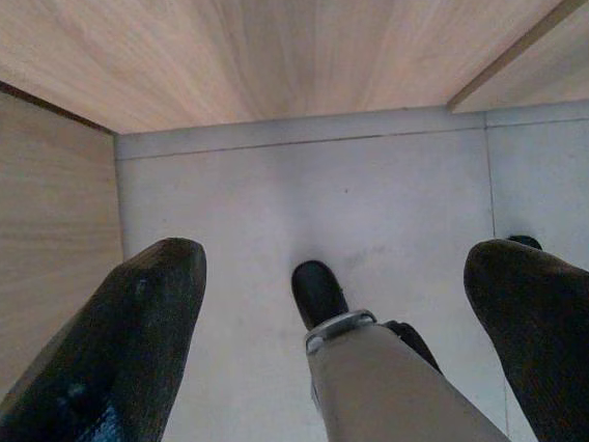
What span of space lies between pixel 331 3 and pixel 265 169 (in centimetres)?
36.3

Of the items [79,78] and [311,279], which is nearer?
[79,78]

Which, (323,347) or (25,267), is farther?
(25,267)

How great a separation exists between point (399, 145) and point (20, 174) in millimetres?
482

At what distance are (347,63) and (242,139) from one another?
0.263 metres

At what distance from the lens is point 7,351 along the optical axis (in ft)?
1.293

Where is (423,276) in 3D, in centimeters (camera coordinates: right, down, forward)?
(19.7, 8.5, 63.7)

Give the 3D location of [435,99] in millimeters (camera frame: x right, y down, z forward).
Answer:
(187, -163, 556)

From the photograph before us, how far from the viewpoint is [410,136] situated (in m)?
0.630

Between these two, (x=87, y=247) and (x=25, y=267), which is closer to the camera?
(x=25, y=267)

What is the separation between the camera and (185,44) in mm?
328

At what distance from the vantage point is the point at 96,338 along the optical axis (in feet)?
0.202

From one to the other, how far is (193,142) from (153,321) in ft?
1.954

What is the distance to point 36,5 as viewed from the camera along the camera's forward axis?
263 mm

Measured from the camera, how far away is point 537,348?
74mm

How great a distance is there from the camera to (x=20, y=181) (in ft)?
1.380

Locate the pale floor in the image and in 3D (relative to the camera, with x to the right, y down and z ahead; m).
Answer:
(285, 217), at (-0.014, -0.006, 0.639)

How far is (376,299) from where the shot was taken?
25.24 inches
